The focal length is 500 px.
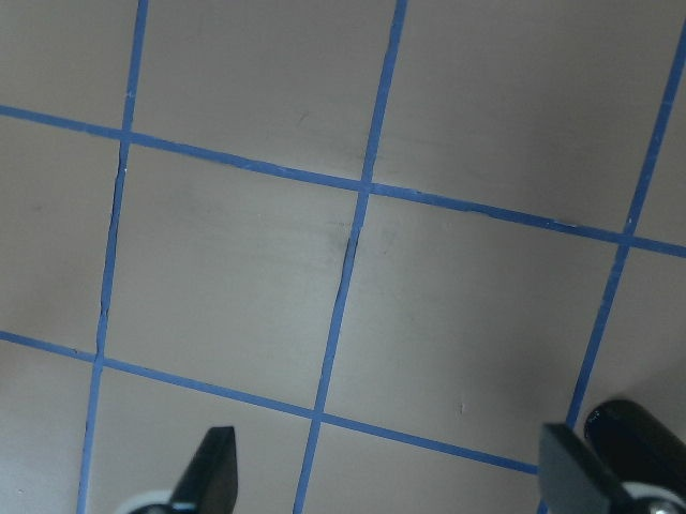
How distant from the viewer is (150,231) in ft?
1.638

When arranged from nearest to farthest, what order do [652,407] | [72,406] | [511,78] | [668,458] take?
[668,458] → [511,78] → [652,407] → [72,406]

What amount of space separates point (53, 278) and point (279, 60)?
1.073 feet

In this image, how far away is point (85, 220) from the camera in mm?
506

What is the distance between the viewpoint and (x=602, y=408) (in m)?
0.463

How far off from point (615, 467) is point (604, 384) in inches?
3.11

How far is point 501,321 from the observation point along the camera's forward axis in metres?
0.470

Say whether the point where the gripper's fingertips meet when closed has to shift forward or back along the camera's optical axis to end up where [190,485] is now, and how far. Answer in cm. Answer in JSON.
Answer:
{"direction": "back", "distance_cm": 4.7}

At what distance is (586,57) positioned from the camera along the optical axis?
42.6 cm

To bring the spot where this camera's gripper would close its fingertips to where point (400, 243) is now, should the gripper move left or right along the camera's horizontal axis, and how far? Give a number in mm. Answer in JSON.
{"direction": "right", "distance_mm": 38}

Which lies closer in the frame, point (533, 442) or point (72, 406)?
point (533, 442)

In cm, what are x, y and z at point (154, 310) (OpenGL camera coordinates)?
(-19.9, -5.6, -51.2)

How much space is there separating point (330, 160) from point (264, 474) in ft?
1.103

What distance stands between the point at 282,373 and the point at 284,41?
1.053ft

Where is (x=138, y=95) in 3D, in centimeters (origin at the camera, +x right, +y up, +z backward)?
(-20.2, 15.5, -47.9)

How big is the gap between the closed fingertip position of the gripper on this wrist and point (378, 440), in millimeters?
367

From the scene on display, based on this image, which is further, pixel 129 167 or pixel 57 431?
pixel 57 431

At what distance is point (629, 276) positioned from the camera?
17.69 inches

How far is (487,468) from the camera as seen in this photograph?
0.494 metres

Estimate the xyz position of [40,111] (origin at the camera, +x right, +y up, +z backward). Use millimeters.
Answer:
(-308, 145, -494)

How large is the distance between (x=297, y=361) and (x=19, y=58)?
0.409m

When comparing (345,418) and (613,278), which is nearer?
(613,278)

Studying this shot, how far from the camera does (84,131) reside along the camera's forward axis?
492 mm

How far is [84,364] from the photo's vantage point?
532mm

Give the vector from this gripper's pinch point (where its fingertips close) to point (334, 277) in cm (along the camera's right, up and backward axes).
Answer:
(-2.4, 3.7, -32.3)

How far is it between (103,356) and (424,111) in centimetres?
41.4

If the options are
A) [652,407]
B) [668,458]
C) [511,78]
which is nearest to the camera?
[668,458]
